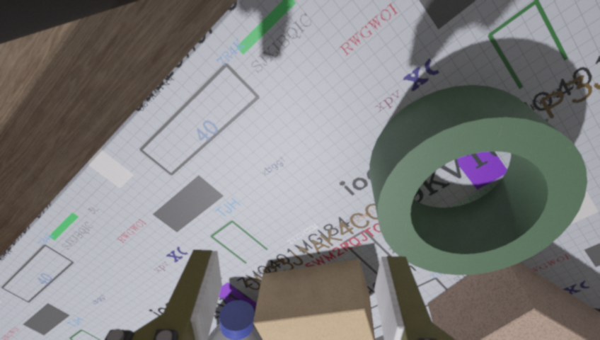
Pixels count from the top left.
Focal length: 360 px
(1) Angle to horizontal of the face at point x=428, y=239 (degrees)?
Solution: 89
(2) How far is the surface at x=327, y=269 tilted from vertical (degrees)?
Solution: 0
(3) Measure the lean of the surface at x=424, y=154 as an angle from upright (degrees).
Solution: 90
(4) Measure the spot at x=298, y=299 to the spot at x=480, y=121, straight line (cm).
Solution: 19.0
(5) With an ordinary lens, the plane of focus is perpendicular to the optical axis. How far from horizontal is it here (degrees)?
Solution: 33
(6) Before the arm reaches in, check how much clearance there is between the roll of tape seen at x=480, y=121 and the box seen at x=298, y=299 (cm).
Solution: 5.4
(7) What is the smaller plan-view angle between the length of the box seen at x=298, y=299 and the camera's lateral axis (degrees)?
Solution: 16
